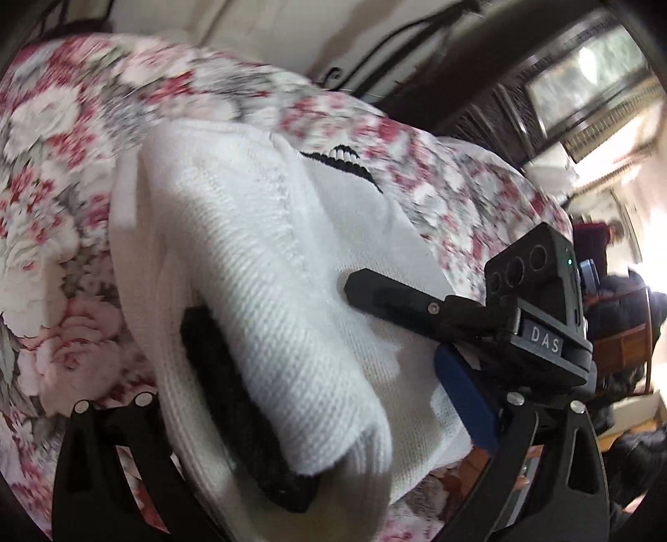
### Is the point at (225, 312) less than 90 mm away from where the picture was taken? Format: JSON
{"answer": true}

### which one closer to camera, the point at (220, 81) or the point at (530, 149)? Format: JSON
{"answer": "point at (220, 81)"}

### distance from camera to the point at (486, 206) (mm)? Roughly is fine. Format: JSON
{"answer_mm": 566}

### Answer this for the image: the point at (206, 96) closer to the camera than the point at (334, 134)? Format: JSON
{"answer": true}

